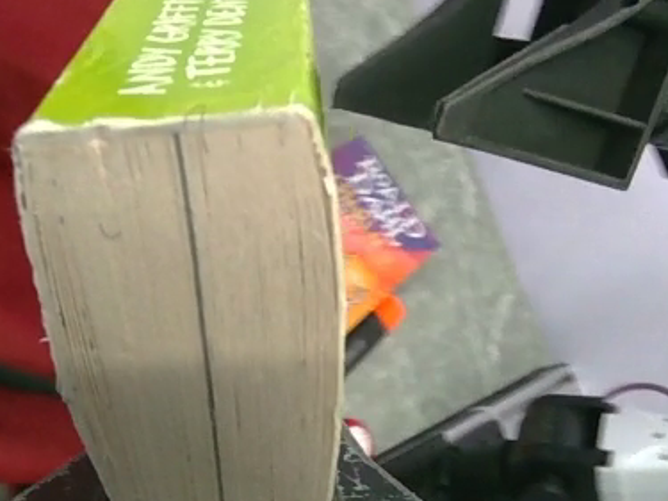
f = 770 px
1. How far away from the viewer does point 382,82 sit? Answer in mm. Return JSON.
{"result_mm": 352}
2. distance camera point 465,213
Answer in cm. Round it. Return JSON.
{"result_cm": 86}
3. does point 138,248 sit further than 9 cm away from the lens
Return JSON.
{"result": false}
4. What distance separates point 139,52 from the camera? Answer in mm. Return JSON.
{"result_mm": 80}
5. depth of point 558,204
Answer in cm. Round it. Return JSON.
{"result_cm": 87}
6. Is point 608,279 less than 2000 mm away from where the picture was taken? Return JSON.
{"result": true}
